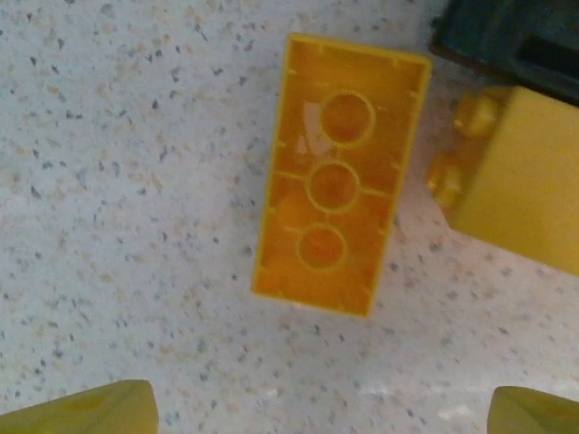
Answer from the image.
### Pretend the robot grabs the black bin at 573,21 and brings it to the orange-yellow lego at 339,172. Does the gripper carry it left or right in the frame? Return JSON.
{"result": "left"}

### Direction in the image for moving the black bin at 573,21 to the orange-yellow lego at 339,172? Answer up or down. Return JSON.
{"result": "down"}

### Does the gripper overshoot the black bin at 573,21 with its fingertips when it advances 1 centimeter in its pointing direction? Return JSON.
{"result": false}

